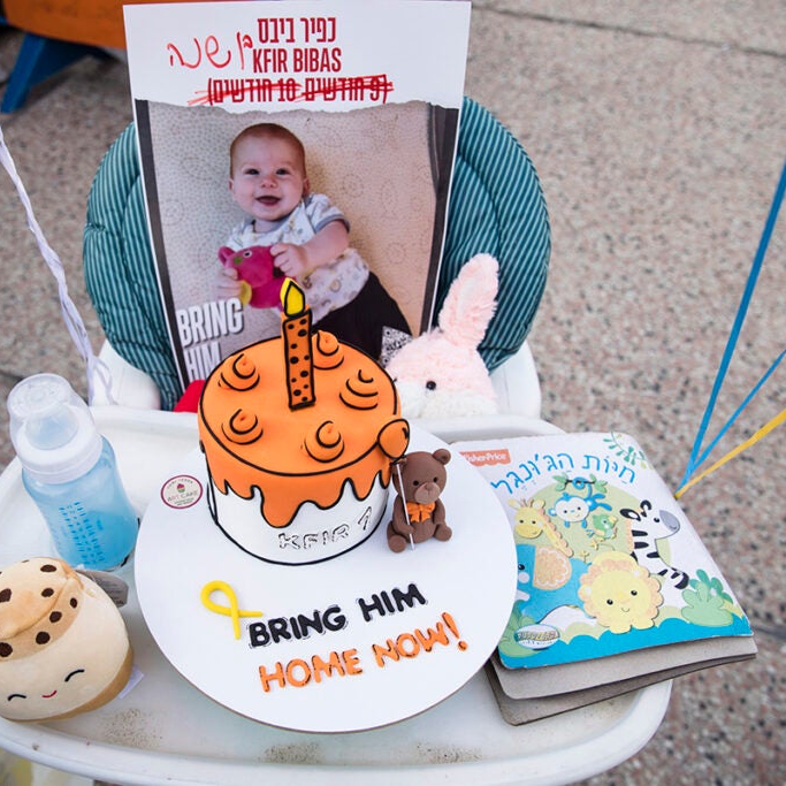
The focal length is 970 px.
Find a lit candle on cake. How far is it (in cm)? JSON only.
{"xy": [297, 346], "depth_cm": 60.1}
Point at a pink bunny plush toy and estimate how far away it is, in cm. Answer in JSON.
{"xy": [451, 351], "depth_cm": 90.2}
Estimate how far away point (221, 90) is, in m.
0.795
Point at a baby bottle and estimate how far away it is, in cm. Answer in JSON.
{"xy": [70, 473], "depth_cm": 69.2}
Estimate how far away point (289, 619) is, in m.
0.676
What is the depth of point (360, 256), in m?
0.875
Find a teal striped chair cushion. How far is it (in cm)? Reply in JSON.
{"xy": [473, 229], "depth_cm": 89.8}
